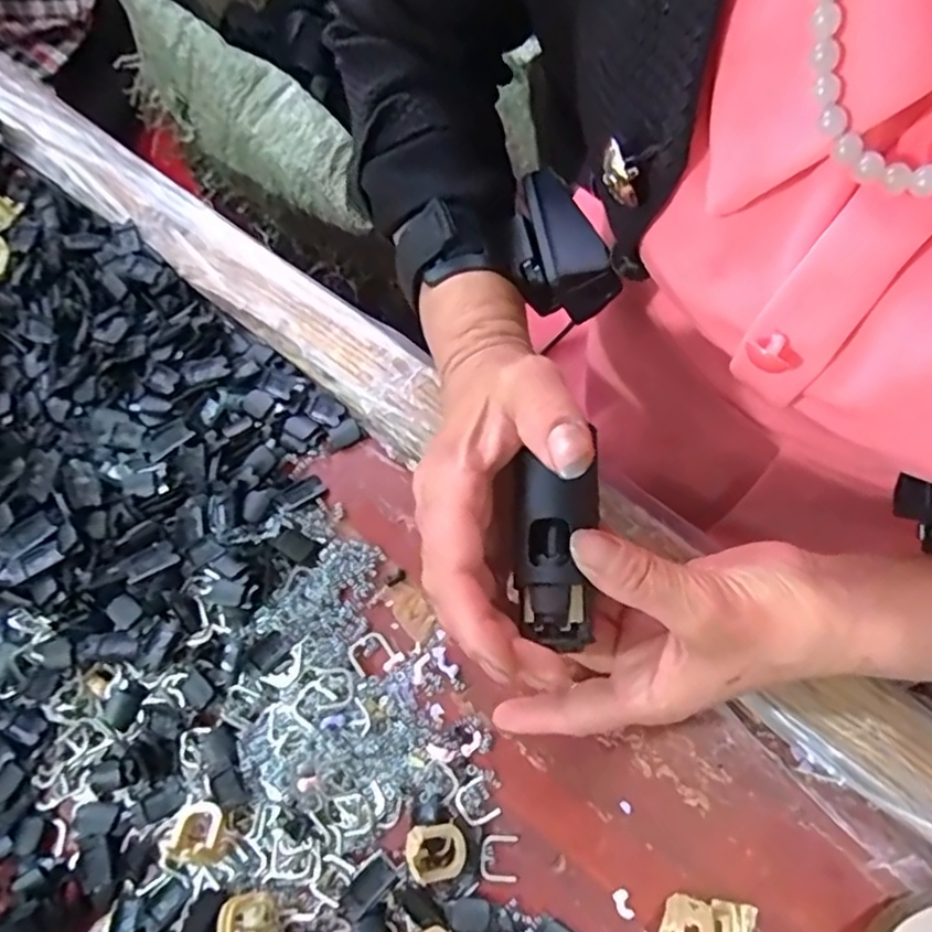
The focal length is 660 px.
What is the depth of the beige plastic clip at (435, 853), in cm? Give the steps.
Opposite edges: (435, 824), (435, 884)
Real span: about 2.6 cm
Span in the image = 884 - 824 = 60 px
Distance from the camera = focal length * real span / span in the image = 660 * 2.6 / 60 = 28.6 cm
